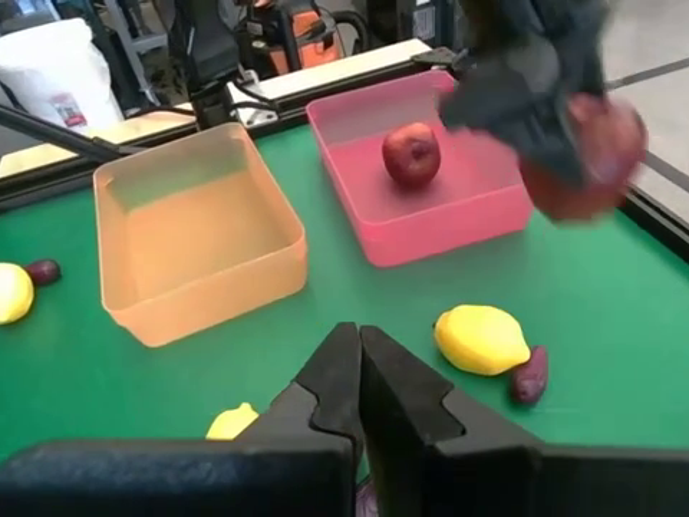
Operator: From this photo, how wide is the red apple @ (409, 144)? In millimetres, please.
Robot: 61 millimetres
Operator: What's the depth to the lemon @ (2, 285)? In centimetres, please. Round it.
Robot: 46 centimetres
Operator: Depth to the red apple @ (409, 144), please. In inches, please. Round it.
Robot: 20 inches
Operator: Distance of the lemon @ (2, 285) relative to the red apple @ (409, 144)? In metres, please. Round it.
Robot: 0.45 metres
